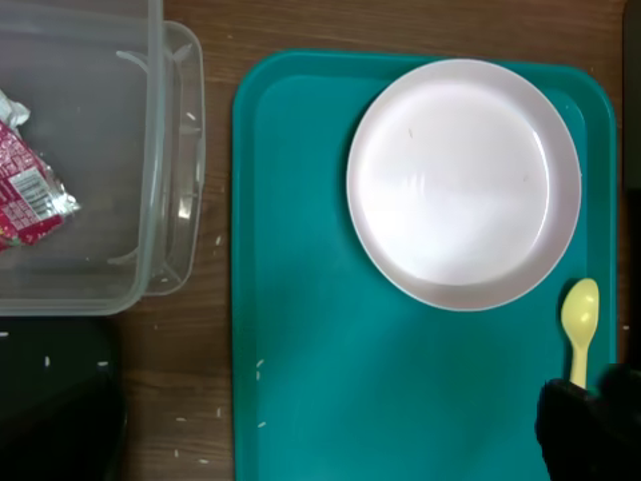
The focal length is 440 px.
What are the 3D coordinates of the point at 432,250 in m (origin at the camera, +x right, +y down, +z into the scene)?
(0.086, 0.008, 0.332)

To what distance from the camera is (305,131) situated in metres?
0.322

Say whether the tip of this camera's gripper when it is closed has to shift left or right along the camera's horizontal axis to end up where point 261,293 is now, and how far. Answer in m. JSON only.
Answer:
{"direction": "left", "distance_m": 0.045}

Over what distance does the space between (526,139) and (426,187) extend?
0.307 ft

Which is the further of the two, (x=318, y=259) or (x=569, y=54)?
(x=569, y=54)

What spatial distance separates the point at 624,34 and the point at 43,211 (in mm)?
479

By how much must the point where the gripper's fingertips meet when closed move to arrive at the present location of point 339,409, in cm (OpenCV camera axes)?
(1.3, 9.3, 23.1)

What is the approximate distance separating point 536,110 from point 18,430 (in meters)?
0.369

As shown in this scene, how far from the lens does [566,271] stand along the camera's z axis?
352 millimetres

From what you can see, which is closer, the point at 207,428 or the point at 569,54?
the point at 207,428

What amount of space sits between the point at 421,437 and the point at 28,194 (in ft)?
1.076

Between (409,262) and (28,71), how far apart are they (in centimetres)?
29.7

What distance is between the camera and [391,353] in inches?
13.06

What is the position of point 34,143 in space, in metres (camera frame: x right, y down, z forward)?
(-0.195, -0.066, 0.298)

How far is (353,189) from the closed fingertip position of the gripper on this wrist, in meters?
0.231

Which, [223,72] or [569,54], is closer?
[223,72]

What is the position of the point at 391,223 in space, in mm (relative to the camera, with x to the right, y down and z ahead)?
(54, -13, 326)

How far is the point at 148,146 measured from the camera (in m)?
0.212

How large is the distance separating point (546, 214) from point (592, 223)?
0.151 ft

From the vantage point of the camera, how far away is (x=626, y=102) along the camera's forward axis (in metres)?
0.363

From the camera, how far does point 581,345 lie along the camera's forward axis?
342mm

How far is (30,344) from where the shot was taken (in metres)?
0.296

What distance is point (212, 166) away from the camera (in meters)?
0.315

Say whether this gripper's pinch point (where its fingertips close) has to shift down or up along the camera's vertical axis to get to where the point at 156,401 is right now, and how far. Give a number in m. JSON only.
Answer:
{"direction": "down", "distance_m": 0.081}

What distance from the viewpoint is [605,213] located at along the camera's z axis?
34.8 centimetres
